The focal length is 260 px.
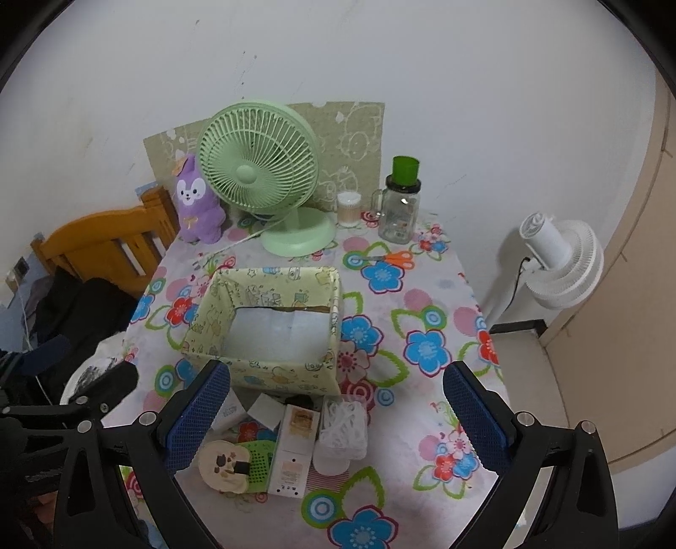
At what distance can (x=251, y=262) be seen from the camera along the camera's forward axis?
0.533 m

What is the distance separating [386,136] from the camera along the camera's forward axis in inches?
19.94

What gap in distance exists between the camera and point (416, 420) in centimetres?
31.3

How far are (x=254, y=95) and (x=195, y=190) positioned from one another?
253mm

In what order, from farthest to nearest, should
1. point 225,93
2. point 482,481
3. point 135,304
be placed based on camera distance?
point 135,304
point 225,93
point 482,481

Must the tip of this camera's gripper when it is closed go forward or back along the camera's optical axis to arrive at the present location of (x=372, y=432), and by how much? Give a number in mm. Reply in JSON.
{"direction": "forward", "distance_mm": 178}

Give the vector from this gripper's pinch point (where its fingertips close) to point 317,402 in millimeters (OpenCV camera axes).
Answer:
(-27, 122, 212)

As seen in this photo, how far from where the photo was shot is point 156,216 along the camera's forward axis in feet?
1.875

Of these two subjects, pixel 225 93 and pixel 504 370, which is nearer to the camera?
pixel 225 93

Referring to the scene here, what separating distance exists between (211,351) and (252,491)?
20.8 cm

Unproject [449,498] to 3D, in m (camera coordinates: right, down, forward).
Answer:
(0.148, 0.273, 0.233)

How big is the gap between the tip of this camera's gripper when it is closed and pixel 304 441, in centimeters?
21.6

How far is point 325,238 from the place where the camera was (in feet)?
1.831

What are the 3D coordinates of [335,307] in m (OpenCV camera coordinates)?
(-0.001, 0.023, 0.327)

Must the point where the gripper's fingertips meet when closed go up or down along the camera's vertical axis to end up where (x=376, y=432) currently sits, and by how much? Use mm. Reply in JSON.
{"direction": "down", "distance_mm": 154}

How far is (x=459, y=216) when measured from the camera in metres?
0.665

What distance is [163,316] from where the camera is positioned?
0.441 m

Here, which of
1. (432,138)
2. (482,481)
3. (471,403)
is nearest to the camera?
(471,403)

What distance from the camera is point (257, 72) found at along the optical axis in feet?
1.246

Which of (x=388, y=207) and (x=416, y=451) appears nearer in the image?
(x=416, y=451)

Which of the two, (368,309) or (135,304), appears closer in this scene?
(368,309)

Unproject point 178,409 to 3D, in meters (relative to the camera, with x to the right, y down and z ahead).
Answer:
(-0.055, 0.042, 0.071)

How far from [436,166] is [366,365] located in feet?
1.636

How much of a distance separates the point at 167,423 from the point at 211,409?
1.05 inches

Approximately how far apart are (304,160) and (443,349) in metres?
0.365

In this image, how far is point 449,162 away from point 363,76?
0.963 ft

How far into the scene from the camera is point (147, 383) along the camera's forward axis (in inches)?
13.53
